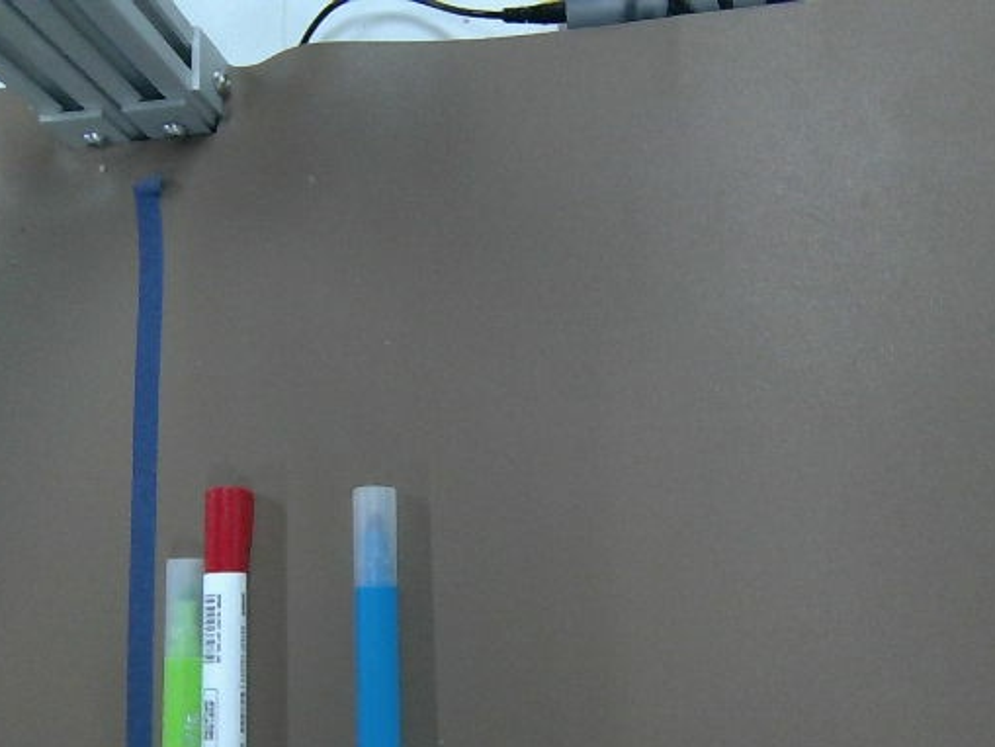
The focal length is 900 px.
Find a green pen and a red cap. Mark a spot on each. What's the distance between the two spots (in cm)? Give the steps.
Green pen: pixel (182, 695), depth ~ 31.9 cm
Red cap: pixel (231, 503), depth ~ 32.8 cm
Offset in the image plane ~ 6.9 cm
Depth offset = 32.8 - 31.9 = 0.9 cm
Distance = sqrt(offset in the image plane**2 + depth offset**2) = sqrt(6.9**2 + 0.9**2) = 7.0 cm
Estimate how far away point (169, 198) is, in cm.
35.9
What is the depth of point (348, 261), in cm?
34.7
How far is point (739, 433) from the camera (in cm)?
31.9
